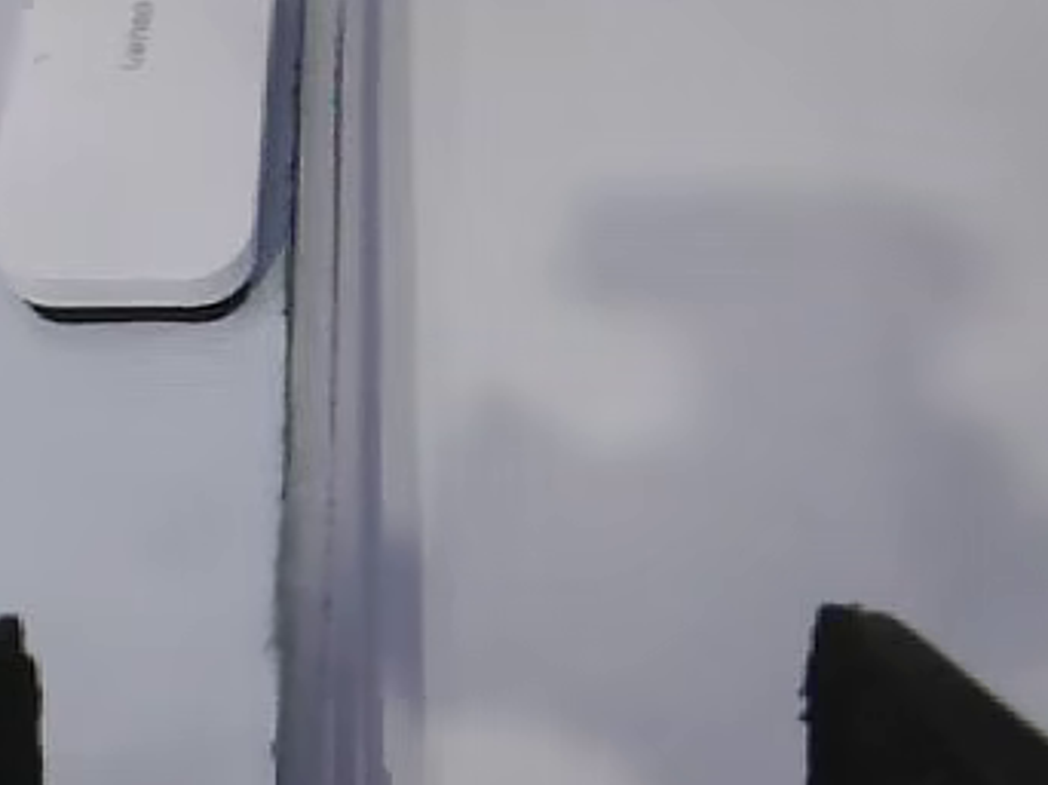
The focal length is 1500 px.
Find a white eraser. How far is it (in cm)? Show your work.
Pixel: (130, 136)
Endpoints: (11, 89), (265, 110)
Size in the image = √((265 - 11)² + (110 - 89)²) = 255 px
Physical size ≈ 6.0 cm
Distance = focal length × physical size / size in the image = 1500 × 6.0 / 255 = 35.3 cm
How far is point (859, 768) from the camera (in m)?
0.106
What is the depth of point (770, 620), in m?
0.322
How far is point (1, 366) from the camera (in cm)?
35.2
